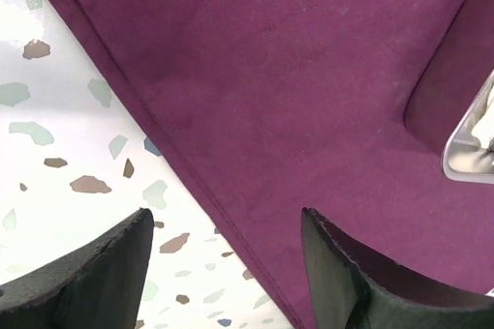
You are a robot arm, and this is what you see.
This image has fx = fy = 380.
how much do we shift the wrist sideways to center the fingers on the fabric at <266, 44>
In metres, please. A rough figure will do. For the fabric at <266, 44>: 0.02 m right.
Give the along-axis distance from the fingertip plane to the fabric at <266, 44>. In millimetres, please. Something like 89 mm.
